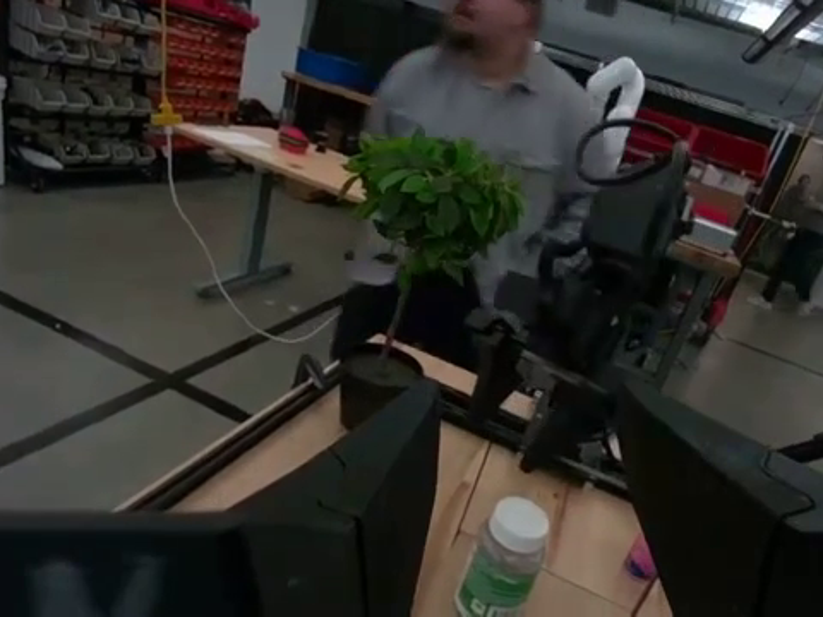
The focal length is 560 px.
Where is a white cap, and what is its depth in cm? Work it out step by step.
Position in the image: (516, 523)
Endpoints: (494, 513), (545, 538)
Apparent span = √((545 - 494)² + (538 - 513)²) = 57 px
Physical span ≈ 4.7 cm
Depth = focal length · physical span / apparent span = 560 · 4.7 / 57 = 46.2 cm
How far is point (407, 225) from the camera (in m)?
0.624
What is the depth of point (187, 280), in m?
2.712
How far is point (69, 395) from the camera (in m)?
1.788
